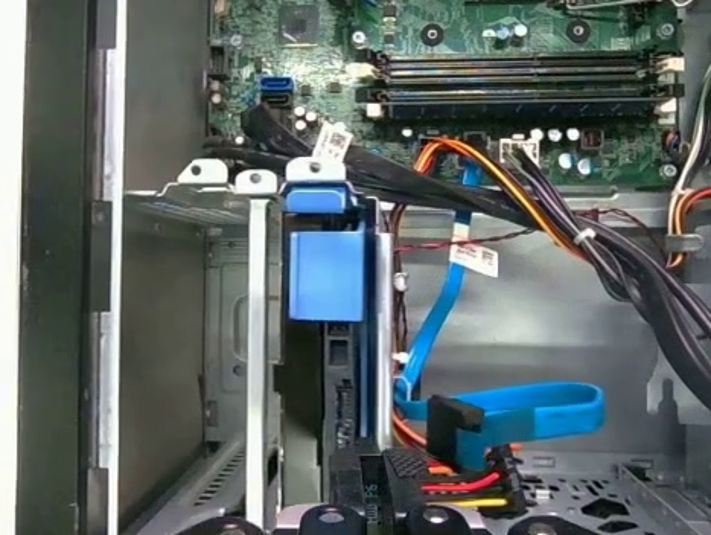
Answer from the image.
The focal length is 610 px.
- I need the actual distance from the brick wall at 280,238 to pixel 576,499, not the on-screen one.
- I can't spot any brick wall.
- How far would I have to move to get from pixel 557,526 to pixel 334,208 in a straight line?
- about 0.102m
- Tell me the distance from the viewpoint to the case wall at 66,253.
- about 0.166m
